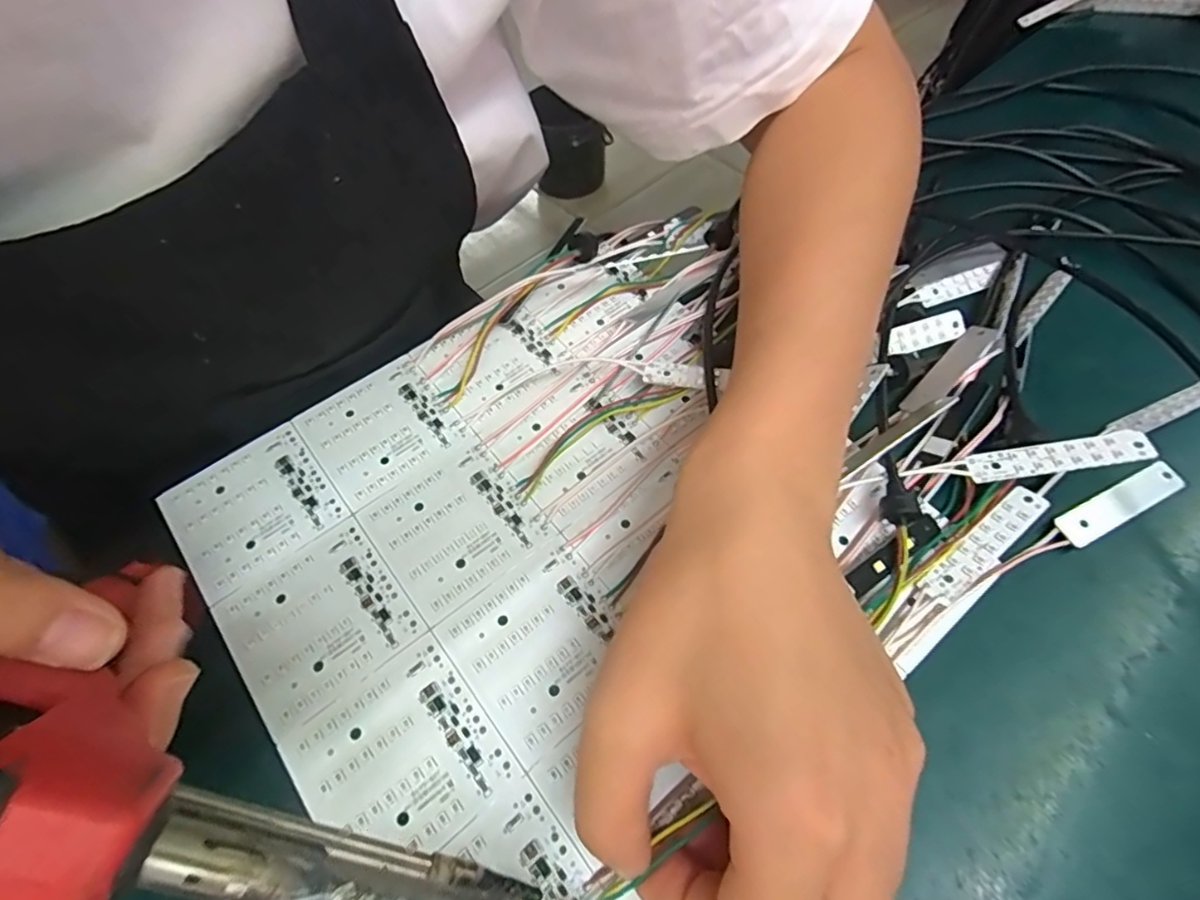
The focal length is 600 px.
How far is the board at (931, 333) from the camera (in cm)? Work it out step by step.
Edges: (887, 346), (964, 322)
Real size ≈ 3.5 cm
Size in the image = √((964 - 887)² + (346 - 322)²) = 81 px
Depth = focal length × real size / size in the image = 600 × 3.5 / 81 = 25.9 cm
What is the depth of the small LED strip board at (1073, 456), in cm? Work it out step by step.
Edges: (967, 471), (1151, 443)
Real size ≈ 6.8 cm
Size in the image = √((1151 - 967)² + (471 - 443)²) = 186 px
Depth = focal length × real size / size in the image = 600 × 6.8 / 186 = 21.9 cm
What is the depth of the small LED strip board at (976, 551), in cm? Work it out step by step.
Edges: (933, 598), (1038, 493)
Real size ≈ 5.3 cm
Size in the image = √((1038 - 933)² + (598 - 493)²) = 148 px
Depth = focal length × real size / size in the image = 600 × 5.3 / 148 = 21.5 cm
